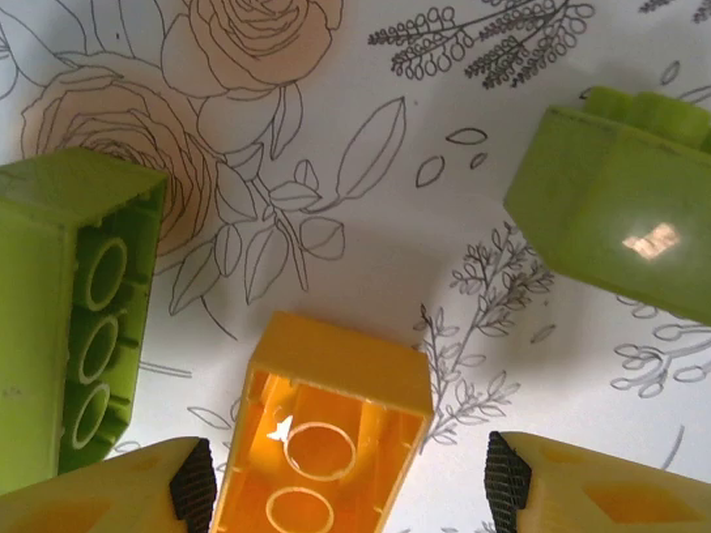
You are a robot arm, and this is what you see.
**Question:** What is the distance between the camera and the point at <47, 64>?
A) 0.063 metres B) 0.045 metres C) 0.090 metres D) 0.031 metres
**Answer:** C

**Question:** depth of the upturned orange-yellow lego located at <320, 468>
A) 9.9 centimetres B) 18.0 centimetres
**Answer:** A

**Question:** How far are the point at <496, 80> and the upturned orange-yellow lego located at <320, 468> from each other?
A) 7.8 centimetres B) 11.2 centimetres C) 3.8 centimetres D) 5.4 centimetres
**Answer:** A

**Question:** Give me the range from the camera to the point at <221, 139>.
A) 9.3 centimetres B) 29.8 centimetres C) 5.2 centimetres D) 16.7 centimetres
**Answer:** A

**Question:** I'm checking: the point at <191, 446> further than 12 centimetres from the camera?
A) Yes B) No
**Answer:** B

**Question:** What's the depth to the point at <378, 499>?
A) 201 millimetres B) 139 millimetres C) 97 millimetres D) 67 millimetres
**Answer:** C

